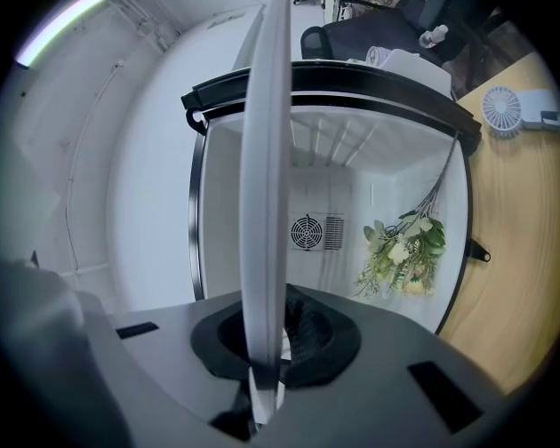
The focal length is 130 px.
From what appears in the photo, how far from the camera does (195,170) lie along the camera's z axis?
17.1 centimetres

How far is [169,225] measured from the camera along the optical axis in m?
0.625

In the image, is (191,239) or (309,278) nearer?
(191,239)

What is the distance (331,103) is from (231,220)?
23.3 cm

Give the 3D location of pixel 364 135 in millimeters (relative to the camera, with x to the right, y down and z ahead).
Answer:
(137, -143, 172)

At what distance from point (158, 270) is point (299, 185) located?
972 millimetres

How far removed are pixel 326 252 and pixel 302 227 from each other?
0.326 feet

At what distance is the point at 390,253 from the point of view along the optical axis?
0.216 metres

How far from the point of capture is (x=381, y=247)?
0.742ft

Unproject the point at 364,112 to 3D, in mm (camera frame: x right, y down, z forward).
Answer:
(113, -149, 129)

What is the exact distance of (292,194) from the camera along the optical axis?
0.355m

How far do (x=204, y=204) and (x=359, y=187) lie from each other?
371mm

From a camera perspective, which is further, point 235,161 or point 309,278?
point 309,278

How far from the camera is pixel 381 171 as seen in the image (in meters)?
0.301

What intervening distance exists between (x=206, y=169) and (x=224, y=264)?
0.153 meters

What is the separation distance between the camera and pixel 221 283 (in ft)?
0.682

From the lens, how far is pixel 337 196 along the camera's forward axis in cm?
34.5

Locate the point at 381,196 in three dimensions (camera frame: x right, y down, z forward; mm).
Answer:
(290, -77, 325)

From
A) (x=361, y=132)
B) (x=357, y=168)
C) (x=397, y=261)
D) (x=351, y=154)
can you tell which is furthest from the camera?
(x=357, y=168)

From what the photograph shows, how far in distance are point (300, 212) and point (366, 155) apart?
0.209 metres

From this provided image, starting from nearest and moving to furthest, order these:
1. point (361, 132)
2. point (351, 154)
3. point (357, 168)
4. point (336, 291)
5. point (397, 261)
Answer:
1. point (361, 132)
2. point (397, 261)
3. point (351, 154)
4. point (357, 168)
5. point (336, 291)

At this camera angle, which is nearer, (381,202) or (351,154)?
(351,154)

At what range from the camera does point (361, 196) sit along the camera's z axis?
336 millimetres
